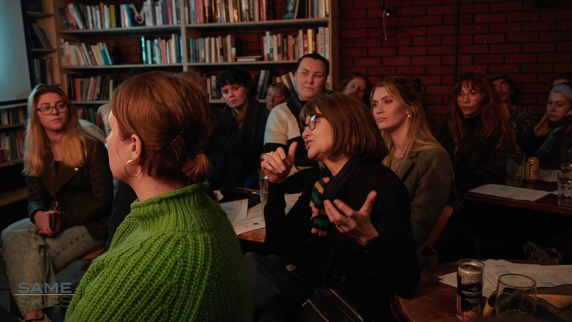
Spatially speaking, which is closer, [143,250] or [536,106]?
[143,250]

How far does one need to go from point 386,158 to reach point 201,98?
1483 millimetres

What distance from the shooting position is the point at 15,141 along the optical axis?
14.0 feet

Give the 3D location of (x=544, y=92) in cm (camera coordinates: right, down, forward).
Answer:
(258, -68, 418)

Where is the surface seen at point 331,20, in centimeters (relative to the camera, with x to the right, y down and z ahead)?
(46, -141, 420)

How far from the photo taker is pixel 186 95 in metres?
1.10

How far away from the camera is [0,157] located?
3977 mm

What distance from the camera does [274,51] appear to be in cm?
446

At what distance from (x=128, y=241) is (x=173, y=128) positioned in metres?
0.31

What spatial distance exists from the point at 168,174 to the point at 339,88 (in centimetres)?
309

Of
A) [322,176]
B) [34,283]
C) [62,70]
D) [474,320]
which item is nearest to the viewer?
[474,320]

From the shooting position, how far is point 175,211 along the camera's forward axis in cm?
105

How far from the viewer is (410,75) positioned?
4508mm

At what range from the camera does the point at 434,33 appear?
435 centimetres

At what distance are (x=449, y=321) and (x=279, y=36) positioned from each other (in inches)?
147

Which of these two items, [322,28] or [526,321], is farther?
[322,28]

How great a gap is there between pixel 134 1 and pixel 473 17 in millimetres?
3786

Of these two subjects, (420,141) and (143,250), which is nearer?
(143,250)

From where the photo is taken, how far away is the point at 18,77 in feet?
14.1

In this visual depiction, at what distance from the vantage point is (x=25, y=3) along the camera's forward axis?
4.48 m

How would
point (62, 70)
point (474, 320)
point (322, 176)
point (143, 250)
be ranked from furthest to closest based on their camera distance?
point (62, 70) > point (322, 176) > point (143, 250) > point (474, 320)

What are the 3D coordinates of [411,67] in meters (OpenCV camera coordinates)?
(1.34, -1.00, 4.48)

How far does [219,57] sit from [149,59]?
2.83 ft
